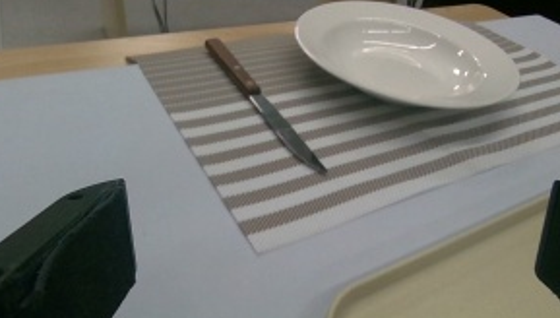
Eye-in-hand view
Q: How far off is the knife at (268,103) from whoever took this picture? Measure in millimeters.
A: That's 355 millimeters.
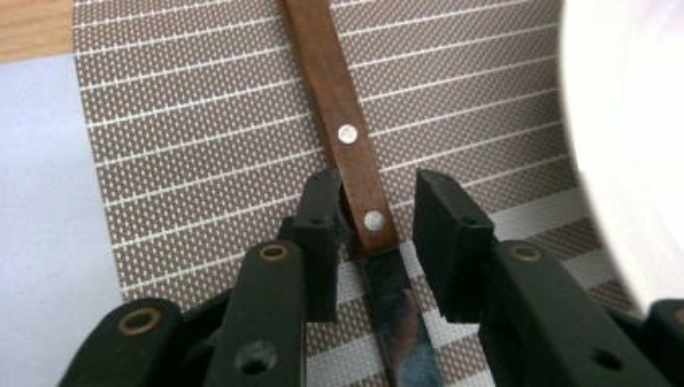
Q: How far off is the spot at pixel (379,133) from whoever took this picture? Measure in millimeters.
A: That's 120 millimeters.
